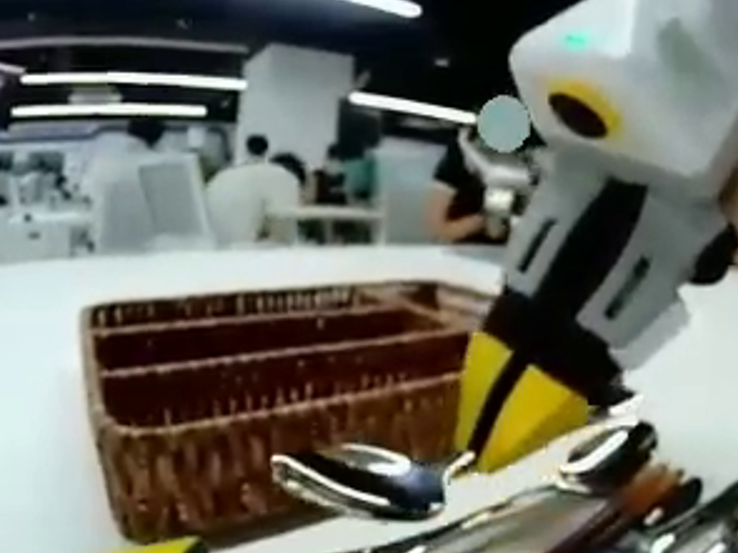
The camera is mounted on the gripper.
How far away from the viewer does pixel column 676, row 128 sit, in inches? Approx. 5.1 in
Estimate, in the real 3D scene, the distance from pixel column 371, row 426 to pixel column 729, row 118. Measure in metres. Approx. 0.188 m
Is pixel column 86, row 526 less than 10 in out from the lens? Yes
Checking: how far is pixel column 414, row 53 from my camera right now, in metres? Approx. 3.898 m
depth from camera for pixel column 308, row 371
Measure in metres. Approx. 0.311 m
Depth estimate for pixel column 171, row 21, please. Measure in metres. Approx. 3.474 m
